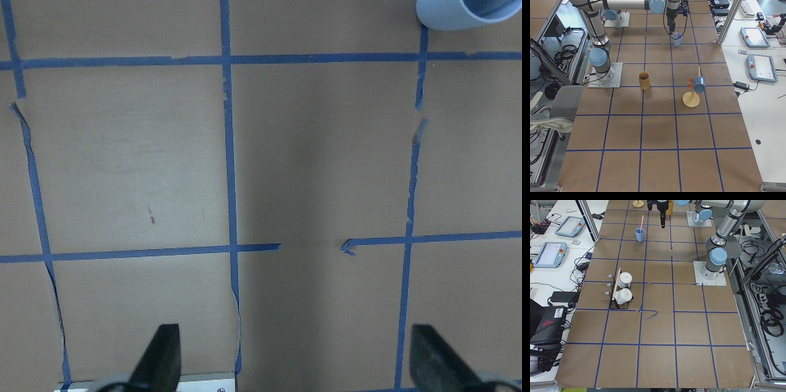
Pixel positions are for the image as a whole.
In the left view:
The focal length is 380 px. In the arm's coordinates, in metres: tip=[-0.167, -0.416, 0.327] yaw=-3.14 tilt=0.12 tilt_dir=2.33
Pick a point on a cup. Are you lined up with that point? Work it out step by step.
Cup: at (453, 14)
Where the gripper would land: (253, 190)
Gap right in the picture ~ 0.201 m
Gap up in the picture ~ 0.190 m
Picture right, in the arm's axes = (cos(yaw), sin(yaw)) = (cos(-3.14), sin(-3.14)) = (-1.000, -0.002)
Picture up, in the arm's axes = (-sin(yaw), cos(yaw)) = (0.002, -1.000)
Move = gap right * picture right + gap up * picture up = 0.201 * (-1.000, -0.002) + 0.190 * (0.002, -1.000) = (-0.201, -0.190) m
New position = tip + move = (-0.167, -0.416) + (-0.201, -0.190) = (-0.368, -0.606) m
Distance to move = sqrt((-0.201)**2 + (-0.190)**2) = 0.277 m
Lined up (within 0.02 m)? 0.277 >= 0.02, so no
